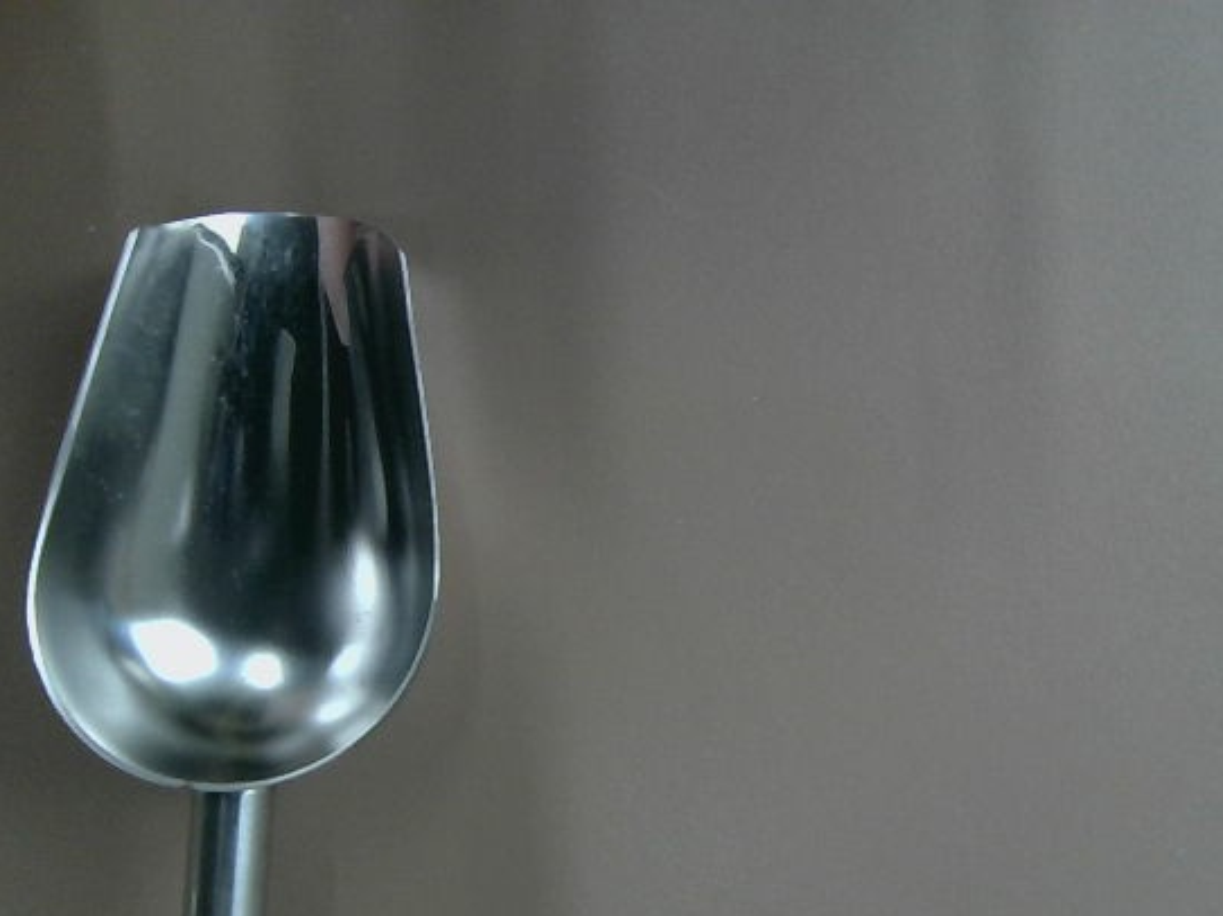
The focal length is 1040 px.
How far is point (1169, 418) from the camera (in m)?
0.296
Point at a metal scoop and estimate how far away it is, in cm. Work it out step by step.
Pixel: (233, 569)
Endpoints: (29, 591), (406, 685)
Size in the image = √((406 − 29)² + (685 − 591)²) = 389 px
Physical size ≈ 9.3 cm
Depth = focal length × physical size ÷ size in the image = 1040 × 9.3 ÷ 389 = 24.9 cm
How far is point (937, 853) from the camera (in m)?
0.306
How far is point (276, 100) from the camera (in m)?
0.283
